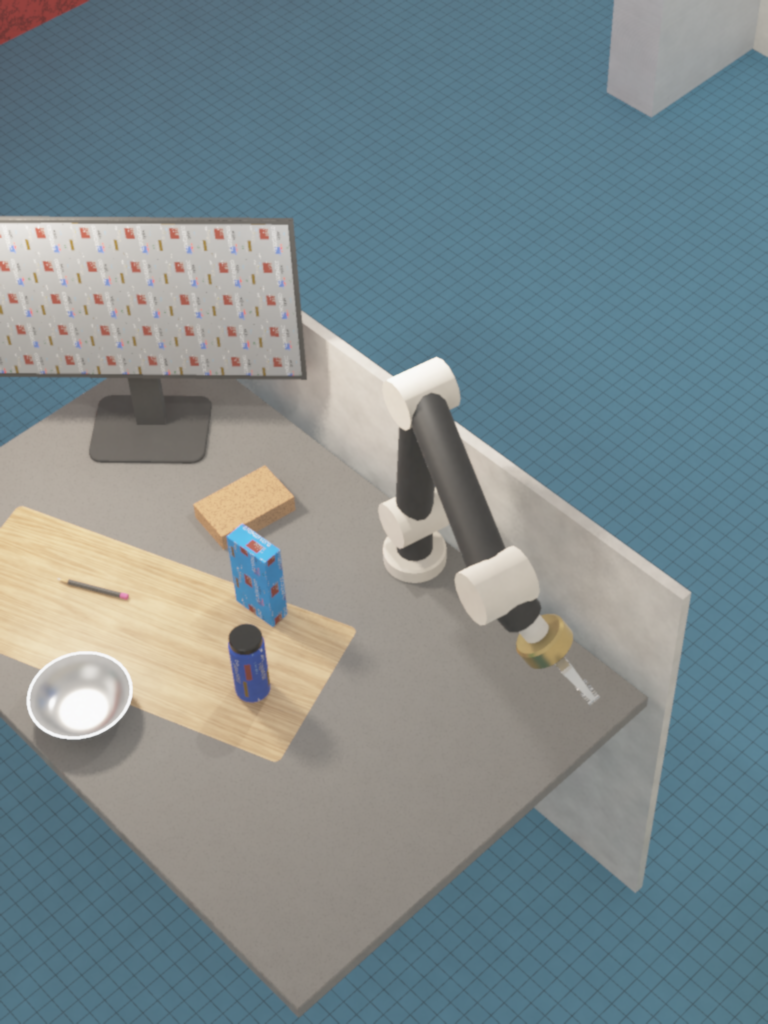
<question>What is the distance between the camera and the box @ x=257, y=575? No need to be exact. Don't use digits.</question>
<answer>Three hundred one centimetres.</answer>
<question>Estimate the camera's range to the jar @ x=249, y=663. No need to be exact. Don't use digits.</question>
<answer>Two hundred ninety centimetres.</answer>
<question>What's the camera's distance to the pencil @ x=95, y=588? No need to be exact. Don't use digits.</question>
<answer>Three hundred fifteen centimetres.</answer>
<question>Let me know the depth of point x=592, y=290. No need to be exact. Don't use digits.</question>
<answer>Four hundred sixty-six centimetres.</answer>
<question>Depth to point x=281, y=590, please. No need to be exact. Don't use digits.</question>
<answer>Three hundred five centimetres.</answer>
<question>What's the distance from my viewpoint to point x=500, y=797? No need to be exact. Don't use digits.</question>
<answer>Two hundred eighty-six centimetres.</answer>
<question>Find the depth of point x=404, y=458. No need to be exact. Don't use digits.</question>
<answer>Two hundred ninety-two centimetres.</answer>
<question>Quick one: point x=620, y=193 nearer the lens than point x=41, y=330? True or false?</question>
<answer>False.</answer>
